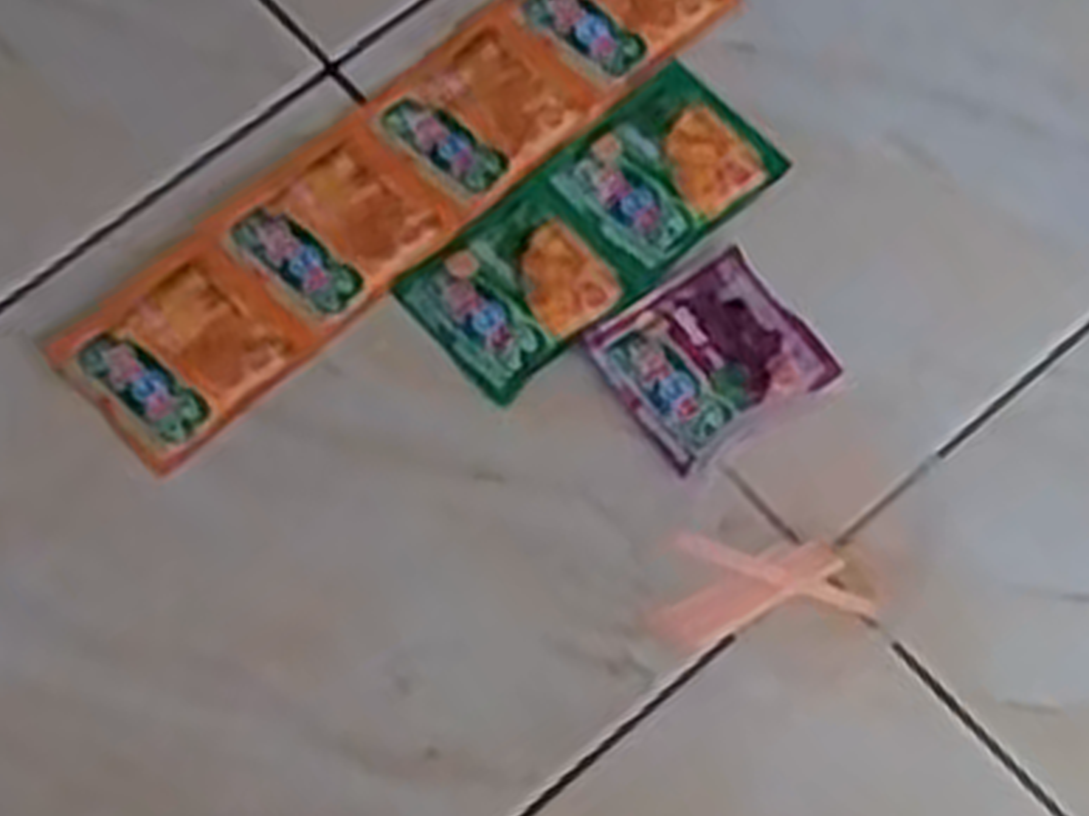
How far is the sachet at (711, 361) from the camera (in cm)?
71.7
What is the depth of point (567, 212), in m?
0.73
